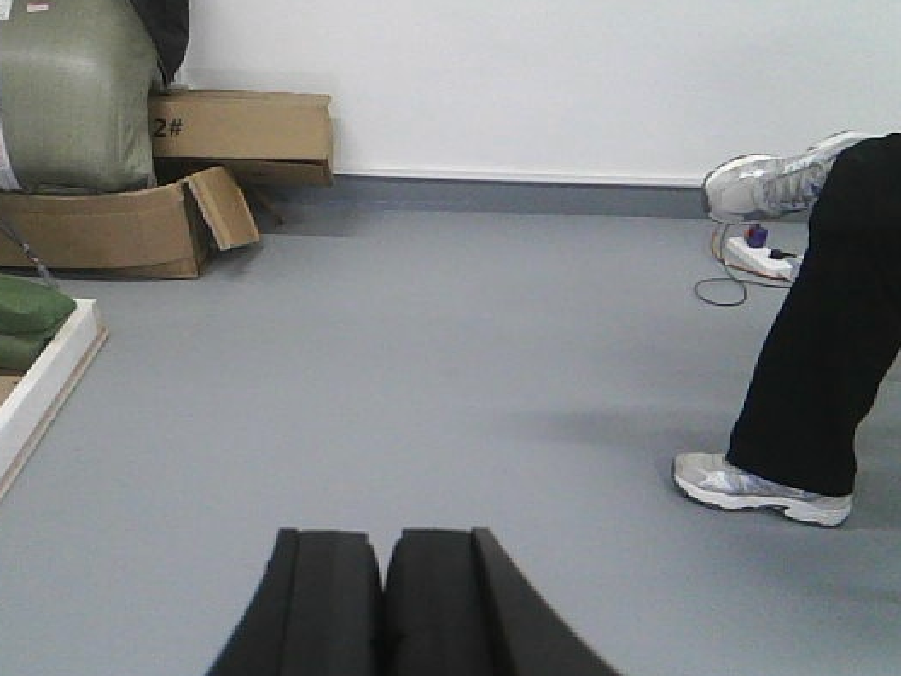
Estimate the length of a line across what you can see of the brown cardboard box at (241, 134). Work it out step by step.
Physical size ≈ 24.1 cm
Edges: (240, 181), (242, 93)
Size in the image = √((242 − 240)² + (181 − 93)²) = 88 px
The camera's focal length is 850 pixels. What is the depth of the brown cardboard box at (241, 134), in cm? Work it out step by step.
Depth = focal length × physical size ÷ size in the image = 850 × 24.1 ÷ 88 = 232.8 cm
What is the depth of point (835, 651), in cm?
124.6
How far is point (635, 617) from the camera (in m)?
1.292
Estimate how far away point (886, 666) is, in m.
1.224
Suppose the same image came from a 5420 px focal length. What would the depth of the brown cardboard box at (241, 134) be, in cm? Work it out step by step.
Depth = focal length × physical size ÷ size in the image = 5420 × 24.1 ÷ 88 = 1484.3 cm
